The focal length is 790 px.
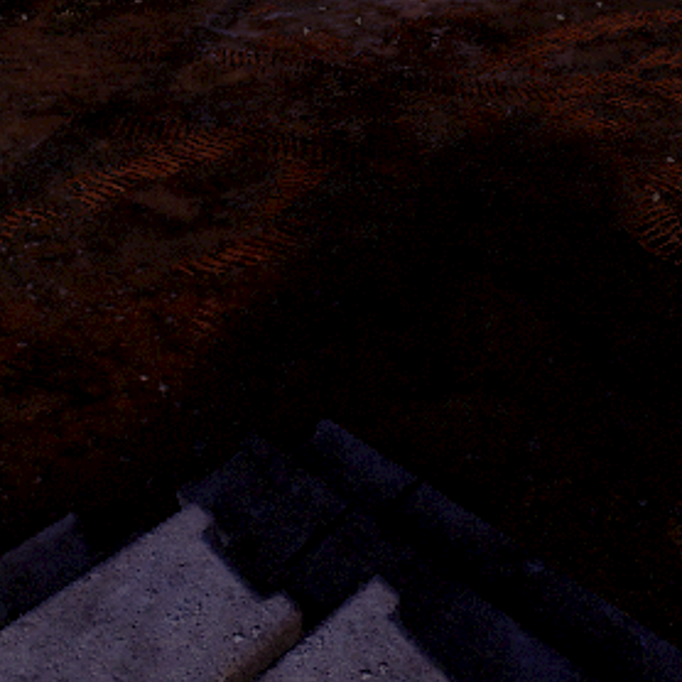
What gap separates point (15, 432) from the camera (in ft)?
24.0

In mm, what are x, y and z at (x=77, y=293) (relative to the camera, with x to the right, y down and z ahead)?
(-2789, -539, 8837)

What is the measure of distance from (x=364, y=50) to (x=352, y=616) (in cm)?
1301

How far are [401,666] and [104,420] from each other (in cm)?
559

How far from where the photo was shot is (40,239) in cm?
970

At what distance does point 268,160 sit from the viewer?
11.0 m

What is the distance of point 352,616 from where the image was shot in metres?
2.37

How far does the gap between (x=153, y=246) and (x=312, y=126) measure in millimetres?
3456

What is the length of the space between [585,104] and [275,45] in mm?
5805

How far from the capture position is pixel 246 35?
47.9 feet

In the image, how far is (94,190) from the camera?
10.5 m

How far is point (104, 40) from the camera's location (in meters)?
14.6

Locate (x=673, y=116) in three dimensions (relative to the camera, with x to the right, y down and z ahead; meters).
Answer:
(4.97, -3.36, 11.10)

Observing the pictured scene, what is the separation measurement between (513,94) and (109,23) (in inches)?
318

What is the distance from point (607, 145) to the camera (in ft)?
35.0

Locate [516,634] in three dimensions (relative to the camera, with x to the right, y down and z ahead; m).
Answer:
(0.88, 1.44, 3.85)

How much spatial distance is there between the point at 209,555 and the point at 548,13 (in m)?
14.9

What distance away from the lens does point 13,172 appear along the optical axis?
1100 centimetres
